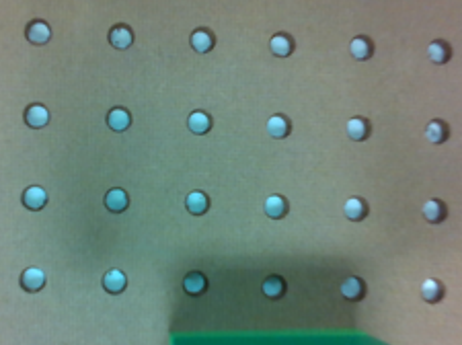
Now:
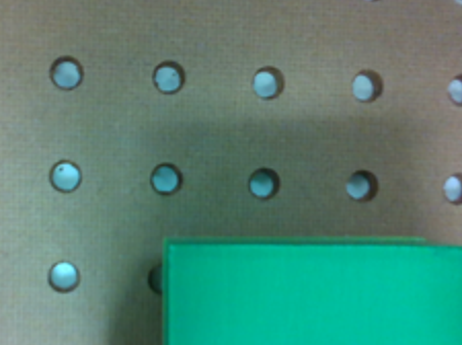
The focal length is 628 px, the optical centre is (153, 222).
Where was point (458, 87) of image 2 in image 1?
[433, 207]
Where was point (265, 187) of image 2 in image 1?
[275, 288]
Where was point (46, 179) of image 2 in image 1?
[99, 284]
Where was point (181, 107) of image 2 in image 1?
[207, 226]
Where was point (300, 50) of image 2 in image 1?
[302, 181]
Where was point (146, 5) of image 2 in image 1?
[180, 147]
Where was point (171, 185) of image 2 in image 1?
[199, 287]
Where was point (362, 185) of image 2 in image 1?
[354, 287]
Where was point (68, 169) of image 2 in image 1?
[116, 274]
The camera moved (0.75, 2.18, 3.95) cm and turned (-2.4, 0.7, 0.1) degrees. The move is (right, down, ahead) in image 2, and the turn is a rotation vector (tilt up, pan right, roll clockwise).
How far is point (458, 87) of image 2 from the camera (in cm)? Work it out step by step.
Same point in image 1: (433, 207)
Lens distortion: small
With the camera's turn undone = (433, 207) rotated by (2.4, -0.7, -0.1) degrees = (424, 180)
Shift in y = 180 - 87 = 93 px
Pixels from centre = 180 - 222 = -42 px
Depth = (focal length * move down - pixels from centre * move ahead) / shift = (628 * 2.18 - (-42) * 3.95) / 93 = (1369.04 - (-165.9)) / 93 = 1534.94 / 93 = 16.5 cm
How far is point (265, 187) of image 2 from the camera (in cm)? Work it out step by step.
Same point in image 1: (275, 288)
Lens distortion: small
With the camera's turn undone = (275, 288) rotated by (2.4, -0.7, -0.1) degrees = (267, 261)
Shift in y = 261 - 187 = 74 px
Pixels from centre = 261 - 222 = 39 px
Depth = (focal length * move down - pixels from centre * move ahead) / shift = (628 * 2.18 - 39 * 3.95) / 74 = (1369.04 - 154.05) / 74 = 1214.99 / 74 = 16.4 cm
